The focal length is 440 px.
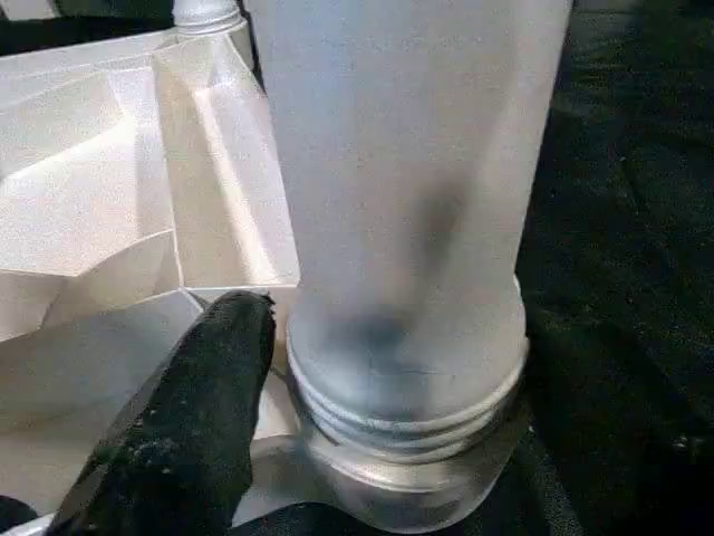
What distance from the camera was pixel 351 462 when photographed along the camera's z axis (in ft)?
0.280

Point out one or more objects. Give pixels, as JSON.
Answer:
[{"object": "socket", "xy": [418, 475]}]
